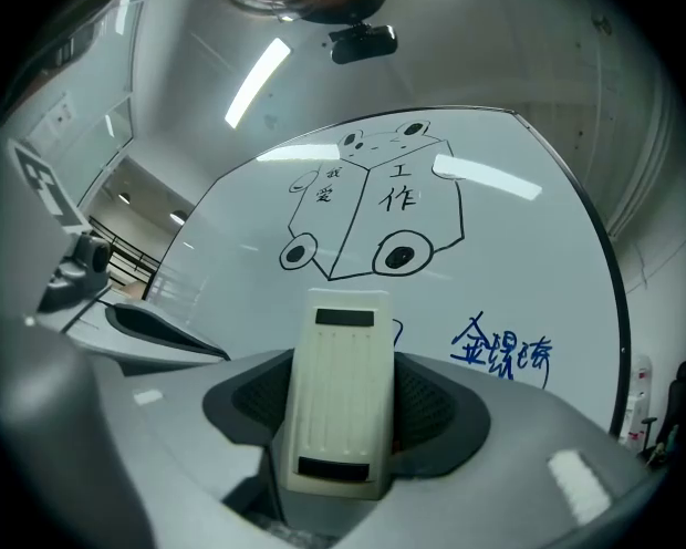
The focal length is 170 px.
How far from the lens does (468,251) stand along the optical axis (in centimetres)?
11.7

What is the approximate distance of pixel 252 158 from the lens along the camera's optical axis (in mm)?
558

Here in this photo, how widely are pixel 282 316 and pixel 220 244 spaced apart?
0.817ft

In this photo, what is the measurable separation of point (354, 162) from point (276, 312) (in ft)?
0.803

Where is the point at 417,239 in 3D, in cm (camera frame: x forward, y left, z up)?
(13.9, -6.6, 3.1)

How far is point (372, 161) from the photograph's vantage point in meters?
0.219

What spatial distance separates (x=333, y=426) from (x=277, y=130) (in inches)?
99.57

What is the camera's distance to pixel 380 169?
0.202m

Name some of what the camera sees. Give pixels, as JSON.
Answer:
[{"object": "blue writing", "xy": [501, 349]}]

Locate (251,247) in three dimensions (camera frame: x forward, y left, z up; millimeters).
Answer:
(233, 138, 41)

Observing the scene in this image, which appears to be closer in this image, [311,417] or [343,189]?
[311,417]

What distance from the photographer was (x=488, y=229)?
11.6 centimetres

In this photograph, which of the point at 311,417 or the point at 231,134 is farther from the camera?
the point at 231,134

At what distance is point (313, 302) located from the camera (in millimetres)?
93

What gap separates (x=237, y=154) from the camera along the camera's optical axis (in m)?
1.812

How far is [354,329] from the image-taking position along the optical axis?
3.27 inches

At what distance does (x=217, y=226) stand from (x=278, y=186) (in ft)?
0.633

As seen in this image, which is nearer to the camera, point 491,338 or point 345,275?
point 491,338
